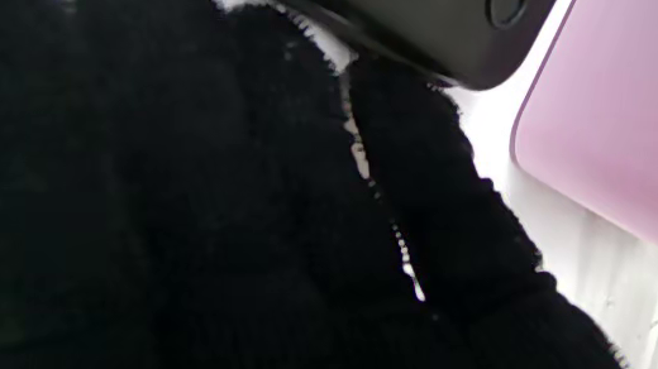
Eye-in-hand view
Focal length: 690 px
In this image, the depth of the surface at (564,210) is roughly 9.1in.
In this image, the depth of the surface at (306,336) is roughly 2.8in.
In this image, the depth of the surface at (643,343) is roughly 13.4in.
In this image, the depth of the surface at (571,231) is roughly 9.5in.
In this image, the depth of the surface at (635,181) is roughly 6.5in.
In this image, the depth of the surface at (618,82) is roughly 6.7in.
